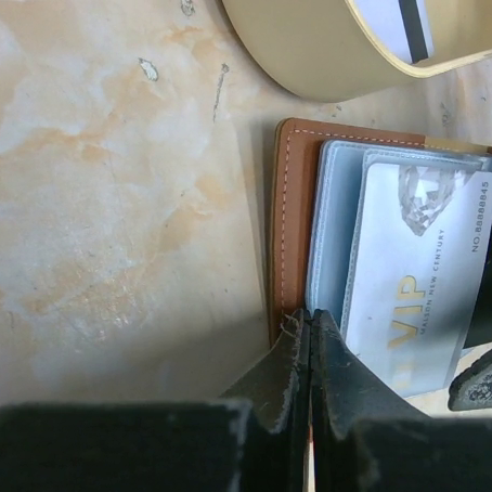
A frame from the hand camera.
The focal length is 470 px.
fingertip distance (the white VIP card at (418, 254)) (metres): 0.04
